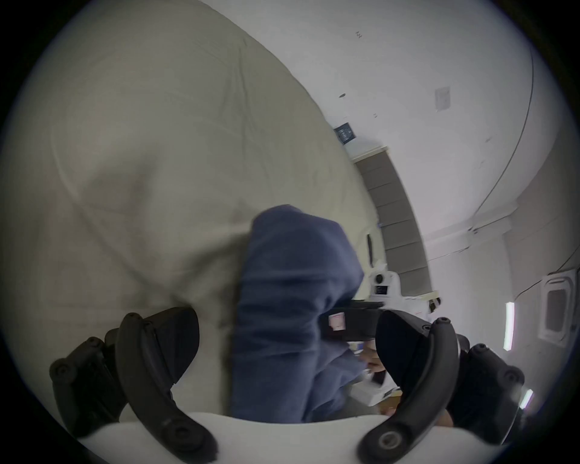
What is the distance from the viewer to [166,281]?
0.08 meters

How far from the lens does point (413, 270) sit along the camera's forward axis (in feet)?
2.82

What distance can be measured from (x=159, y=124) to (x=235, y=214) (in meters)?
0.10

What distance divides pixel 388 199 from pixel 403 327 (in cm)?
124.0

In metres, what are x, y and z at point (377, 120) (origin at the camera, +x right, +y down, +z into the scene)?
(0.655, -0.844, 1.008)

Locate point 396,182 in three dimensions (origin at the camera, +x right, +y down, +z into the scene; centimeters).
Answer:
(78.0, -37.2, 107.5)

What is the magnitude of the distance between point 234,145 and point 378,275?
0.871 feet

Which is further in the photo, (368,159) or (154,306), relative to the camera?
(368,159)

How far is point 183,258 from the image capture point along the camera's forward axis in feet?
0.31

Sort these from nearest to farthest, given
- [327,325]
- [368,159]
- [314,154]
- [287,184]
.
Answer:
[327,325]
[287,184]
[314,154]
[368,159]

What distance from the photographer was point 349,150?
1.30 m

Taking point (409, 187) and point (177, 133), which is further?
point (409, 187)

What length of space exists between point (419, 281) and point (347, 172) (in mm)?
777

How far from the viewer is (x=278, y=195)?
210mm

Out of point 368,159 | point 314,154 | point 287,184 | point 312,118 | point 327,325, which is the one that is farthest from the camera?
point 368,159

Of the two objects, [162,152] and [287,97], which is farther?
[287,97]

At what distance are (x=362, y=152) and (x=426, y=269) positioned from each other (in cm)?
107.4

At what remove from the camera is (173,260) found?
87 mm

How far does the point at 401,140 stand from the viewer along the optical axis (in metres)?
1.17

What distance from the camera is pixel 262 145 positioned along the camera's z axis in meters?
0.21

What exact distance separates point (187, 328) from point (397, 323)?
0.361ft

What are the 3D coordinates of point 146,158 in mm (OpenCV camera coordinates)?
(-98, -51, 82)

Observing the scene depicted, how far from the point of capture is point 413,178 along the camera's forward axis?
1.67 m
